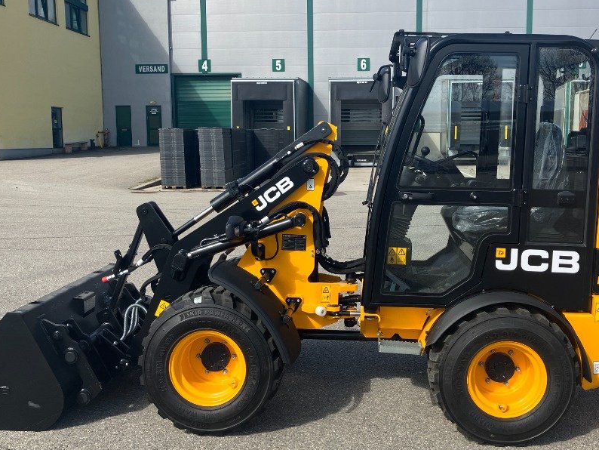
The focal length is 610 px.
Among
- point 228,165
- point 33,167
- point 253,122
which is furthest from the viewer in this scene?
point 253,122

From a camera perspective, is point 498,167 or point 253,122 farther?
point 253,122

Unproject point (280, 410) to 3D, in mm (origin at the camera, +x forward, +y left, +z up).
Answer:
(4236, 130, -1274)

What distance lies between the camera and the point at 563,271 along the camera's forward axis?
3.72m

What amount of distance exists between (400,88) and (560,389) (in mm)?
2189

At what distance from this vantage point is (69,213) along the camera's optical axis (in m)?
14.3

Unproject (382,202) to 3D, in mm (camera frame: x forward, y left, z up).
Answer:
(3839, -527, 141)

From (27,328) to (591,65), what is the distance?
12.5ft

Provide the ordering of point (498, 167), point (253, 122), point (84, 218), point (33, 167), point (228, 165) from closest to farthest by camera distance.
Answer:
point (498, 167) < point (84, 218) < point (228, 165) < point (33, 167) < point (253, 122)

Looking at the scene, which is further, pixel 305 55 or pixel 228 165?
pixel 305 55

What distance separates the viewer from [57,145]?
29.9m

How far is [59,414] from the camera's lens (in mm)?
3927

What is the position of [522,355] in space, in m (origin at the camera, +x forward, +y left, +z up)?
(3.72, -1.38, -0.81)

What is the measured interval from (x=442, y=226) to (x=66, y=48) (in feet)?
99.8

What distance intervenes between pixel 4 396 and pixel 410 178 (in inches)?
113

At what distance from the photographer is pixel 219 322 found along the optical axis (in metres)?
3.84

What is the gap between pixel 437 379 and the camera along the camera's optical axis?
3.68m

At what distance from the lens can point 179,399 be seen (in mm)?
3917

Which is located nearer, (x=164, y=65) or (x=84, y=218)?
(x=84, y=218)

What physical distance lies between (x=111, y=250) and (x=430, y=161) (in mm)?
7237

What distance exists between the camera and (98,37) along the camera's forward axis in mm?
33935

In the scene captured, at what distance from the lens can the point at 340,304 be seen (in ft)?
14.1

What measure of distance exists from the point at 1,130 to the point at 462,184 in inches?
993
